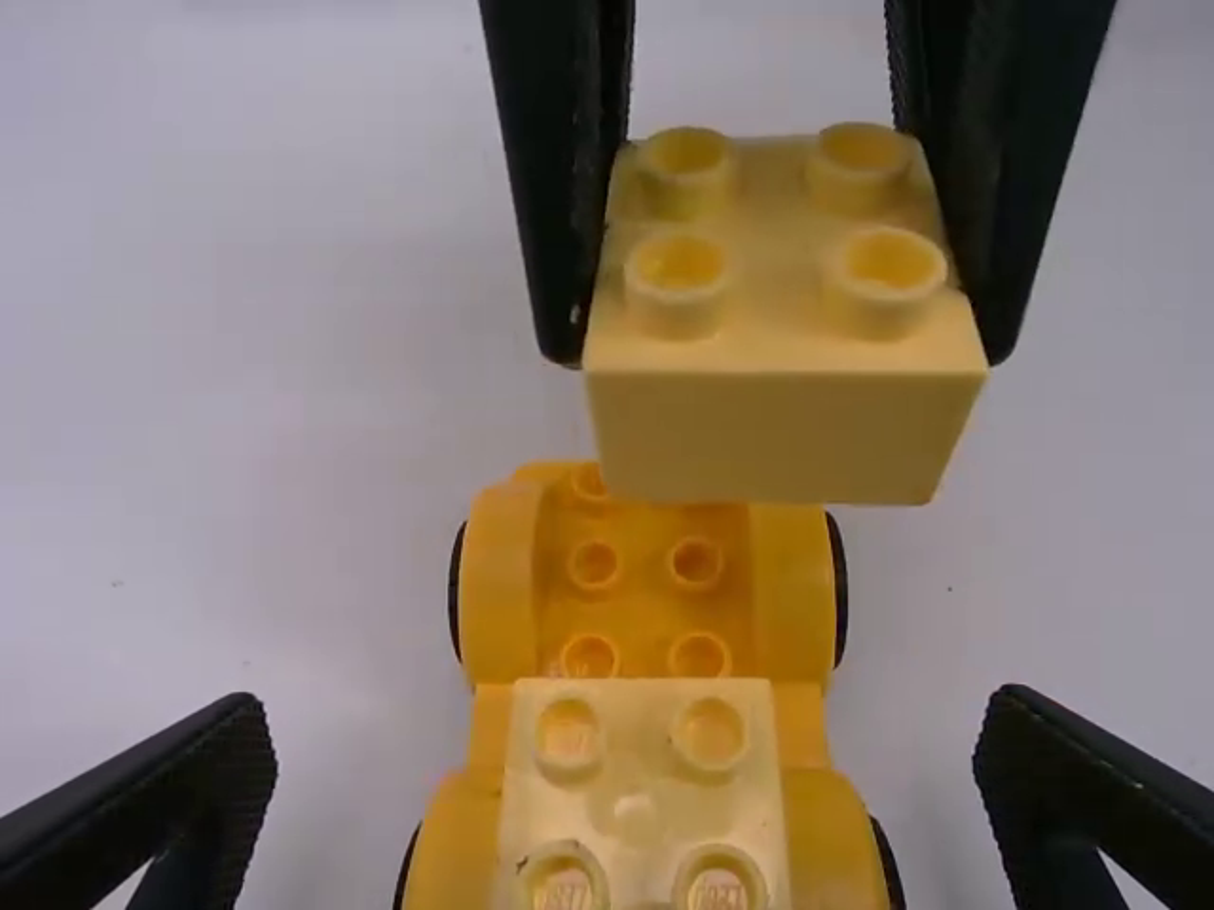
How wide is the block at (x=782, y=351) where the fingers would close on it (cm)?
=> 3.1
